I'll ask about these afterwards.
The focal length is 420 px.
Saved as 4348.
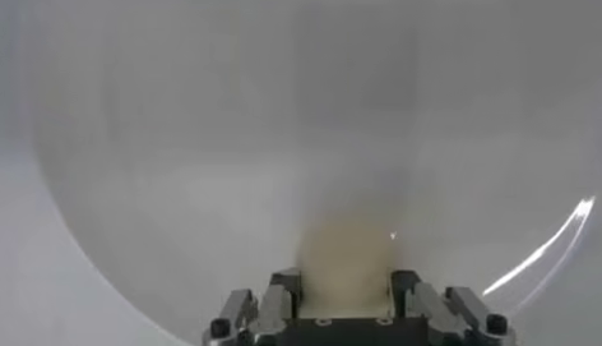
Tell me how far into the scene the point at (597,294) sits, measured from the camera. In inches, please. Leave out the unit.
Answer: 9.8
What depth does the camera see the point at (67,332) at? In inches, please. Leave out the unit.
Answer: 9.7
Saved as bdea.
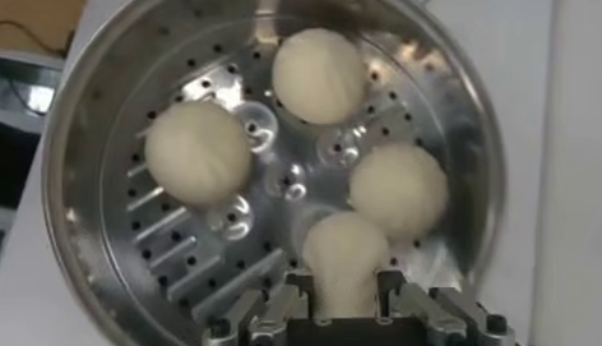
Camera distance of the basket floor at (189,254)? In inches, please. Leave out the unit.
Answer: 12.8
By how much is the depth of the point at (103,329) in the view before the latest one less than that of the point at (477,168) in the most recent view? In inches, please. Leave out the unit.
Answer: 1.8
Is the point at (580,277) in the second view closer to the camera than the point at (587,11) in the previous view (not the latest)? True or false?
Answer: false
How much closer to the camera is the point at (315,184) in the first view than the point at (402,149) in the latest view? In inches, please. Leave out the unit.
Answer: 3.5
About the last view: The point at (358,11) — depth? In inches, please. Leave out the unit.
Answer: 12.9
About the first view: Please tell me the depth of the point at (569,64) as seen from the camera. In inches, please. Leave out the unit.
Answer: 8.8
